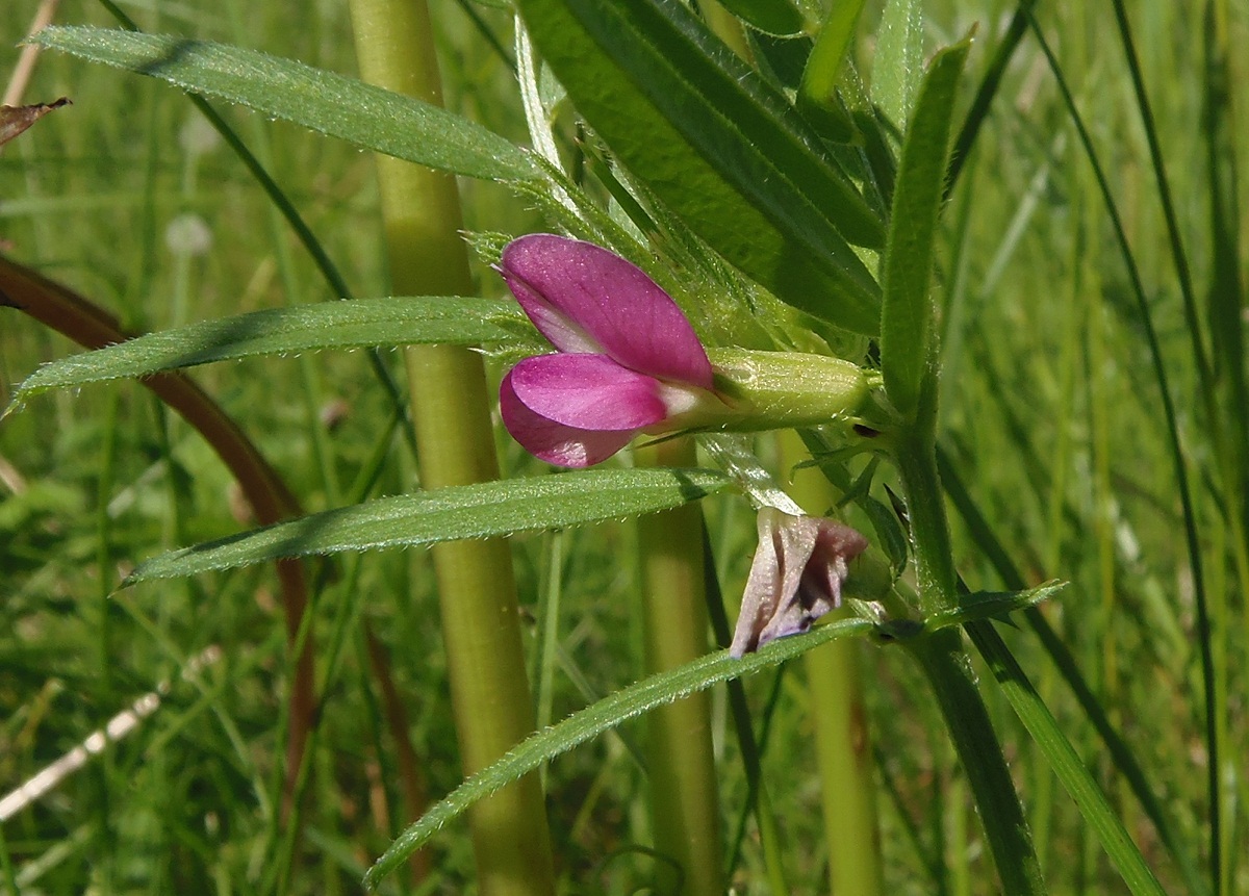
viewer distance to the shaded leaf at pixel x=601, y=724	9 centimeters
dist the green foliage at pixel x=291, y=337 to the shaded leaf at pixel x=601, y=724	2 centimeters
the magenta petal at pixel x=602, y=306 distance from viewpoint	8 centimeters
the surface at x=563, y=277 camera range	8 centimeters
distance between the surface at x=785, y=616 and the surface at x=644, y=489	1 centimeter
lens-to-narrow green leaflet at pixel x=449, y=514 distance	9 centimeters
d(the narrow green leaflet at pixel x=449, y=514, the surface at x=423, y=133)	2 centimeters
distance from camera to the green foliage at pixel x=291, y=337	9 centimeters
